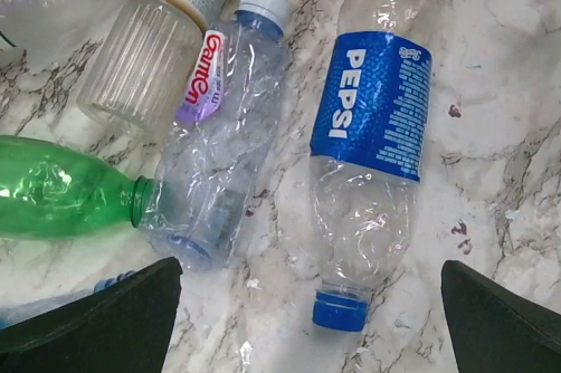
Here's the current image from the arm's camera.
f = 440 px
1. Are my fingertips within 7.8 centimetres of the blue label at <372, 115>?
no
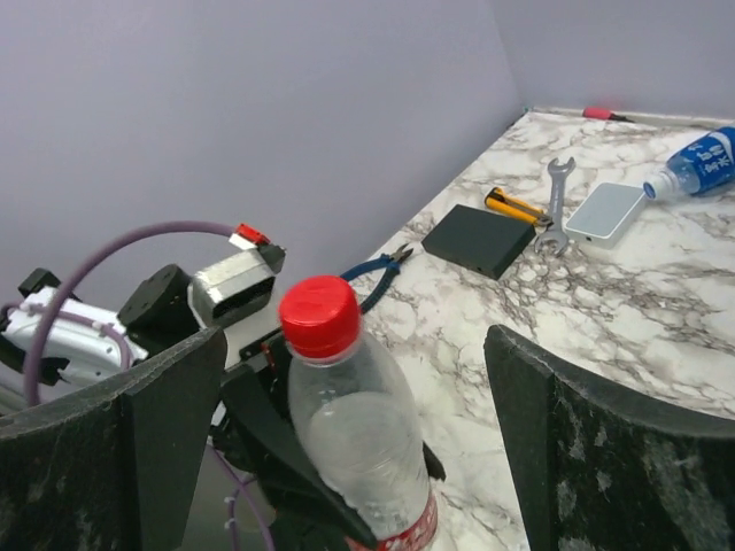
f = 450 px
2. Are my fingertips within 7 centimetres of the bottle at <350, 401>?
yes
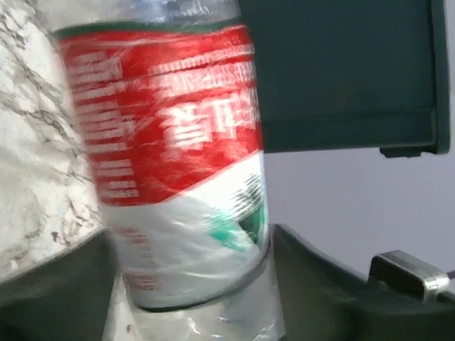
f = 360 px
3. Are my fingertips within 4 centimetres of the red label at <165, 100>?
no
